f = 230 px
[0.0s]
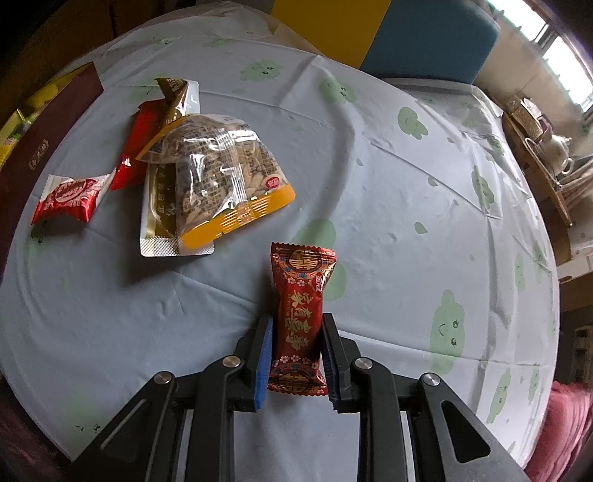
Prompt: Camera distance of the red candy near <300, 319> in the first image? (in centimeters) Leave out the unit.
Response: 10.7

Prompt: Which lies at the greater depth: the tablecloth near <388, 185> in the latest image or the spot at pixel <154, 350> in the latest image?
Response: tablecloth near <388, 185> in the latest image

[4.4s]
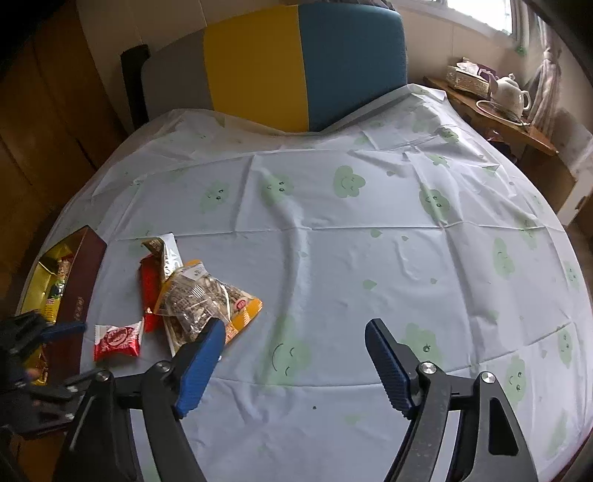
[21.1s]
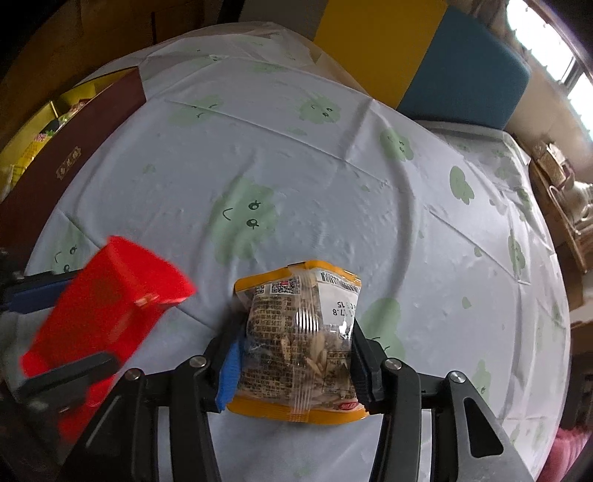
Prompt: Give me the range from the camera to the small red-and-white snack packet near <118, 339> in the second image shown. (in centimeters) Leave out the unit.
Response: 18.3

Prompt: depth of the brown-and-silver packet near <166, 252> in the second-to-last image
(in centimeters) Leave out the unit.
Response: 22.3

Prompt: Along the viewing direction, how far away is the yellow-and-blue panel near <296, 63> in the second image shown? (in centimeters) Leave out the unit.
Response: 57.5

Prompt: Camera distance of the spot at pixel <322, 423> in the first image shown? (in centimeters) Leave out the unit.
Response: 10.7

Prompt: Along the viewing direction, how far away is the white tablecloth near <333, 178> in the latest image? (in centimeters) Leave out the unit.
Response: 17.5

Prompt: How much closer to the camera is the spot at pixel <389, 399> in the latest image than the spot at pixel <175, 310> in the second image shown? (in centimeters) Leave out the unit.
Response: 11.0

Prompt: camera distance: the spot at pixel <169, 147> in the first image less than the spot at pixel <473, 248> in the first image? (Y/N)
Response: Y

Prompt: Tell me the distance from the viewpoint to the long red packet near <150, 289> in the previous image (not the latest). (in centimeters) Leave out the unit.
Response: 22.0

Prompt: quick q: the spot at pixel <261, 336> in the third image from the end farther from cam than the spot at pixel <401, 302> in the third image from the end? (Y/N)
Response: N

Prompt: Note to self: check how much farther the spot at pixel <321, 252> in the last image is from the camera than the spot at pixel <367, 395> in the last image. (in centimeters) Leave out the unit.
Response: 7.7

